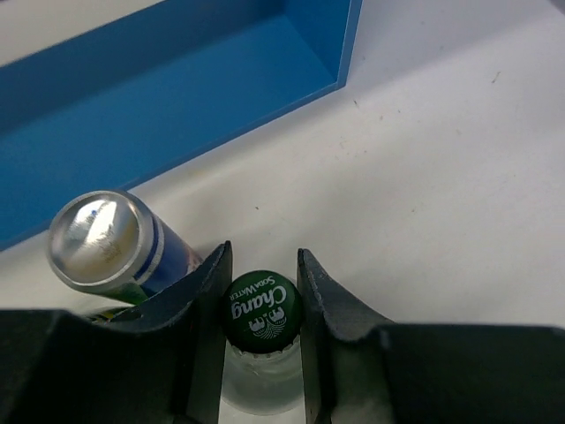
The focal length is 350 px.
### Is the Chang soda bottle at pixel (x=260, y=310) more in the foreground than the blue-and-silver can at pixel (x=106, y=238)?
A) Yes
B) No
A

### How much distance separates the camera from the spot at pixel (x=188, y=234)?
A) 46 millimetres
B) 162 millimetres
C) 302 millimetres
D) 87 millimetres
C

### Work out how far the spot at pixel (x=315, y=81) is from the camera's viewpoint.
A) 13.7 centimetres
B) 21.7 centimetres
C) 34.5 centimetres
C

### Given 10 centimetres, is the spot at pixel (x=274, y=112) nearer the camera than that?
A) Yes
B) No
B

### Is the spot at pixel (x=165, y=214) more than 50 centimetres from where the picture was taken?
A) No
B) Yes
A

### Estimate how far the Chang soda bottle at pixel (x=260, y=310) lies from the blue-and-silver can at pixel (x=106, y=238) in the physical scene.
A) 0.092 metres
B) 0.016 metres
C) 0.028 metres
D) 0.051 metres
A

